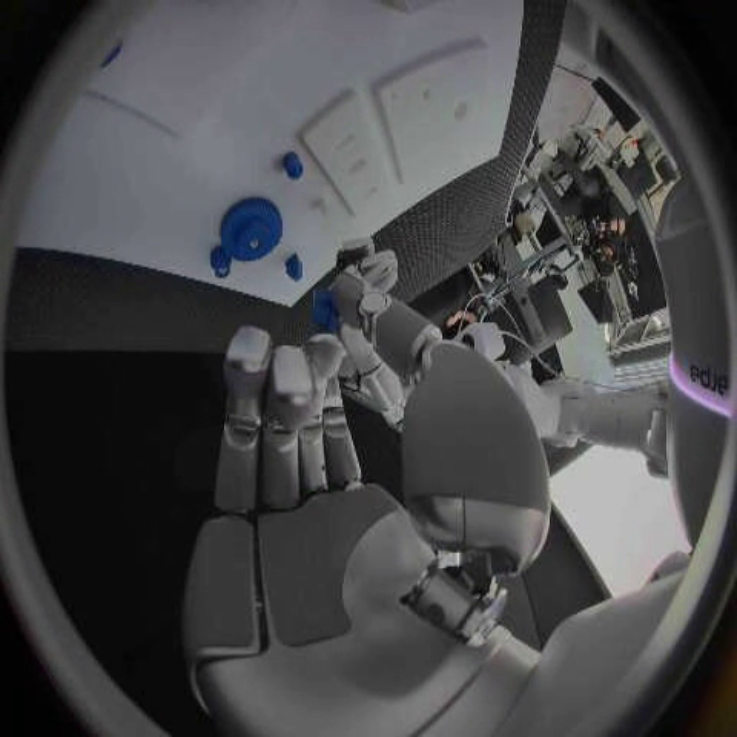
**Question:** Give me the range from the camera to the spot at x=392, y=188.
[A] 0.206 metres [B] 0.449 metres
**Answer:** A

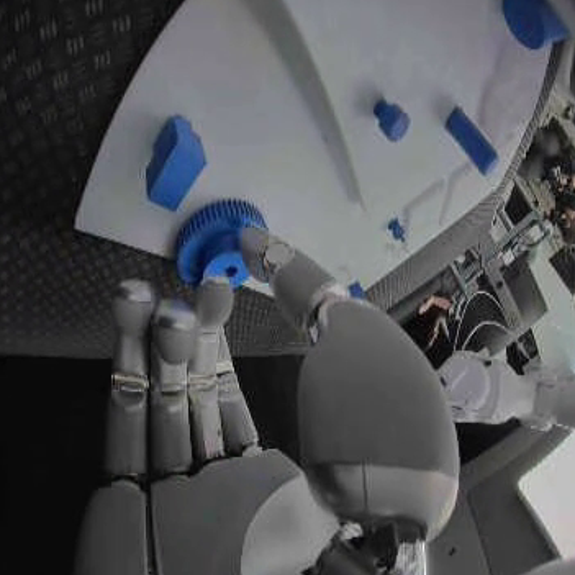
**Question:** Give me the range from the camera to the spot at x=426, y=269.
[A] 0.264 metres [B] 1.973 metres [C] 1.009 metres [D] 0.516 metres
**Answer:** D

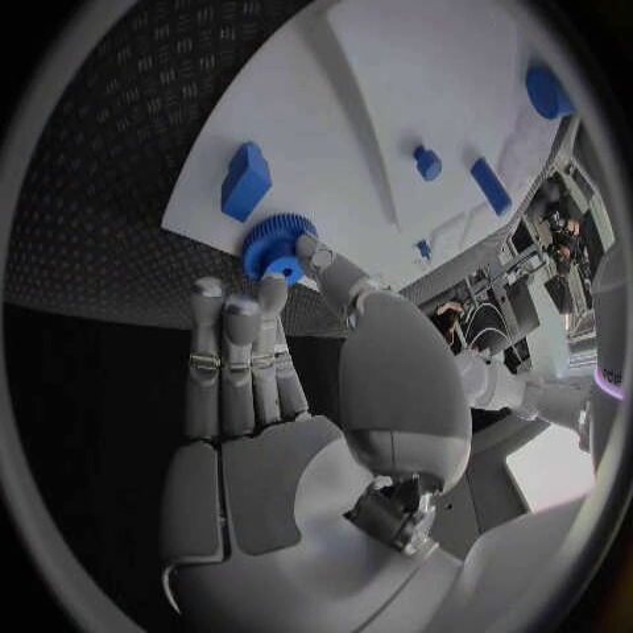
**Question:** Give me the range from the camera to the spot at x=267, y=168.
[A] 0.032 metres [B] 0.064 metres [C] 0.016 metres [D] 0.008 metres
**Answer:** B

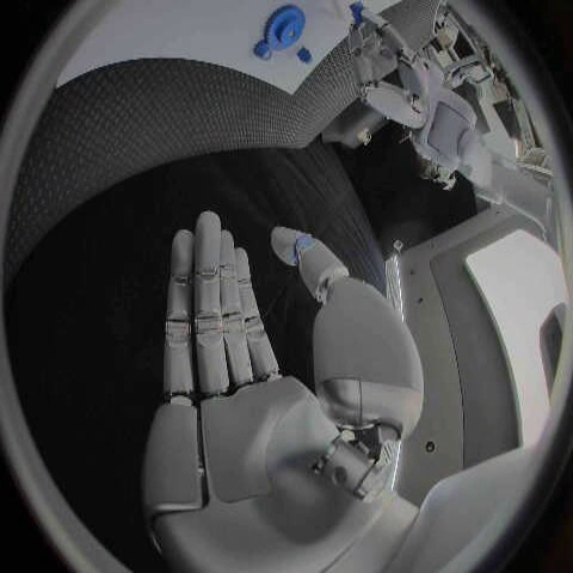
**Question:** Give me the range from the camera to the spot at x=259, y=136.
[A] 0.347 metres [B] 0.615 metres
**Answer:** A

